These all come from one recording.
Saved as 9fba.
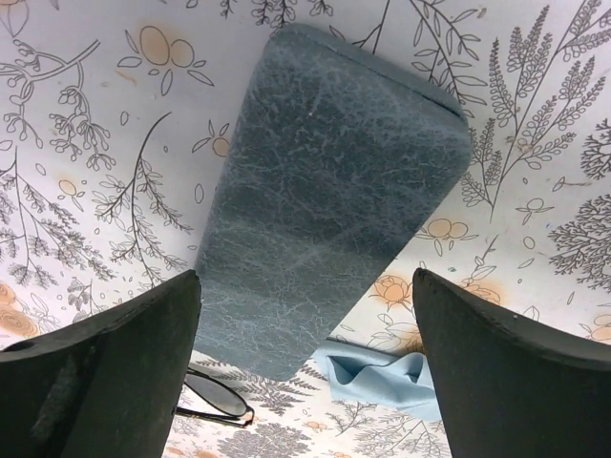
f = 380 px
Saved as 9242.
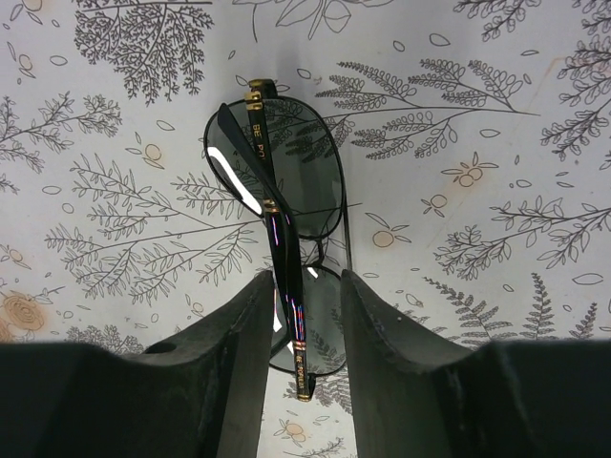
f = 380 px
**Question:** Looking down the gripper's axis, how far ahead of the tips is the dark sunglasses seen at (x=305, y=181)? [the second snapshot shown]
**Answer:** roughly 3.5 cm

